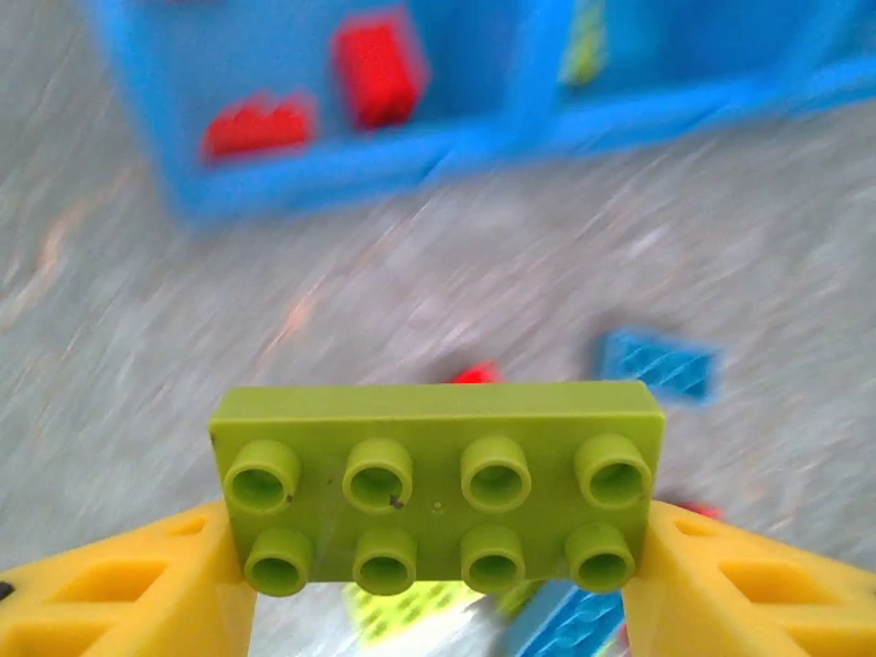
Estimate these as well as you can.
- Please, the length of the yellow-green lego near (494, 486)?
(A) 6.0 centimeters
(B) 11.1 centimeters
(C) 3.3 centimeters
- (A) 6.0 centimeters
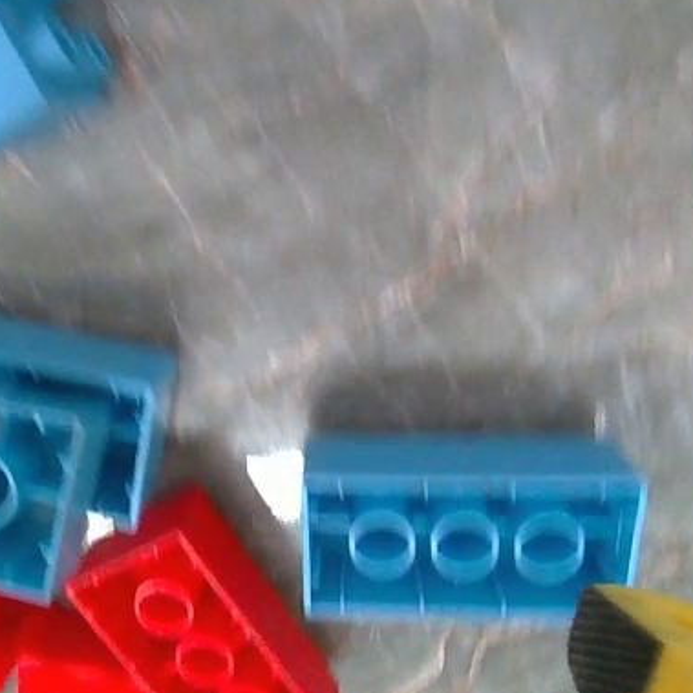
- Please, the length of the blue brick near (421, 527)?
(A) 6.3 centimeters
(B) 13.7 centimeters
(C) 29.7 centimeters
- (A) 6.3 centimeters
